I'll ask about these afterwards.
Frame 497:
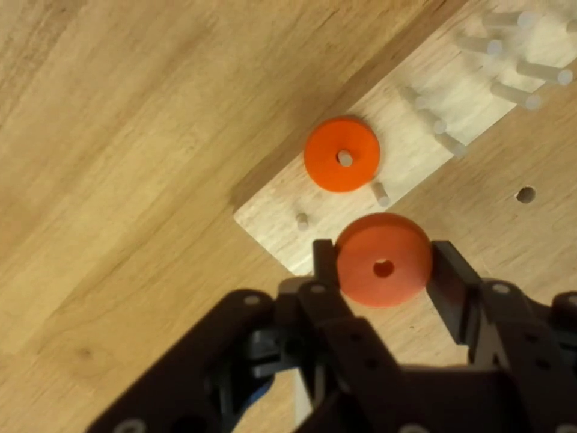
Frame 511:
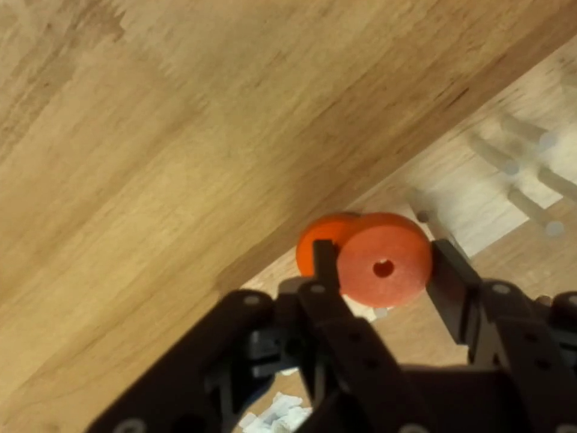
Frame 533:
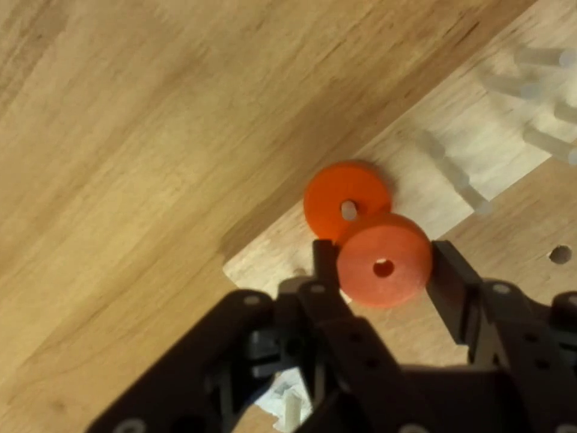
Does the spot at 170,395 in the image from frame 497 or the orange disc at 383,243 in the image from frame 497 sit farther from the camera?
the orange disc at 383,243 in the image from frame 497
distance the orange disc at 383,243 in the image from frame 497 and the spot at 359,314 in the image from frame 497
roughly 12.7 centimeters
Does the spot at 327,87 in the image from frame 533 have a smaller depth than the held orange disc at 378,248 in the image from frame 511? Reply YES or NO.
NO
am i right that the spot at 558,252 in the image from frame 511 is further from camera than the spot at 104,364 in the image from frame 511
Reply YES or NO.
NO
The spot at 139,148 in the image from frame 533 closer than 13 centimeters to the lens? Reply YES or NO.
NO
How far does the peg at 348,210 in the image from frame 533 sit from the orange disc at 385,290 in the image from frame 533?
roughly 3.6 centimeters
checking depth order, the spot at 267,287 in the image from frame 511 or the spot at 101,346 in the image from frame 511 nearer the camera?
the spot at 267,287 in the image from frame 511
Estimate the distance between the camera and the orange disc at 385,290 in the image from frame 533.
roughly 16.1 centimeters
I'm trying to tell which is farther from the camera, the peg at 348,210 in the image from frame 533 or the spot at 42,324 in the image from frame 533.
the spot at 42,324 in the image from frame 533
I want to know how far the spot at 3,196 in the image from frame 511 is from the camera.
roughly 21.7 centimeters
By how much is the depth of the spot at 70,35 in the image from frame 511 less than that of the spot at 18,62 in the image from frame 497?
3.0 centimeters
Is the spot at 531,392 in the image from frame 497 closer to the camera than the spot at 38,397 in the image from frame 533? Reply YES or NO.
YES
